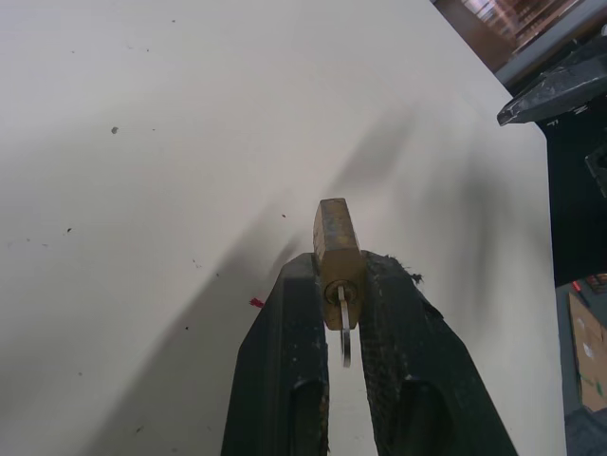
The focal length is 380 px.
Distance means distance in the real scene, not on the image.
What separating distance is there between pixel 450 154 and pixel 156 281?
257 millimetres

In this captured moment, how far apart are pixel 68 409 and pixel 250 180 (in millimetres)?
97

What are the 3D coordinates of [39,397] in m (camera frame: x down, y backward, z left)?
(0.038, -0.084, 0.061)

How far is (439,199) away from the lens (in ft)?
0.824

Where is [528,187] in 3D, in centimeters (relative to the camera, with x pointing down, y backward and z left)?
(-4.4, -38.0, -22.7)

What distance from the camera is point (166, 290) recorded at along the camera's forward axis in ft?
0.363

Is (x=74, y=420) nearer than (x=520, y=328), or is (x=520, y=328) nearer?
(x=74, y=420)

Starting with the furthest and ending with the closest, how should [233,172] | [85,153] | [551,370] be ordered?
[551,370]
[233,172]
[85,153]

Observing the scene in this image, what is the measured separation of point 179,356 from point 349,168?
0.134m

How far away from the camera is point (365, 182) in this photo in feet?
0.674

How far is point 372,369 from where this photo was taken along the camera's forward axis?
0.076 meters

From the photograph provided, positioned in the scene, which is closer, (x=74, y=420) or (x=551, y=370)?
(x=74, y=420)

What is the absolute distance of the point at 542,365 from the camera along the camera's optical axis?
0.760 feet

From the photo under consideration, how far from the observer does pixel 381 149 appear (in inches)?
9.25

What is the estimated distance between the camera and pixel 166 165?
0.431 ft

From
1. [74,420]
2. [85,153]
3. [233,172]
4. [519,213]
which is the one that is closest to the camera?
[74,420]

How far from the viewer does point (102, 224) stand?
10.8cm

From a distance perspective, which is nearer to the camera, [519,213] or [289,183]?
[289,183]

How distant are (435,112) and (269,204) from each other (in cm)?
23.2

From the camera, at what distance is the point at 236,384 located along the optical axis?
0.061m

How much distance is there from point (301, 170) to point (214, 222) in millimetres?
58

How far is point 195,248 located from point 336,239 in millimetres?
55

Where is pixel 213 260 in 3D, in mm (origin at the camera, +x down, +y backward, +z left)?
(10, -125, 31)
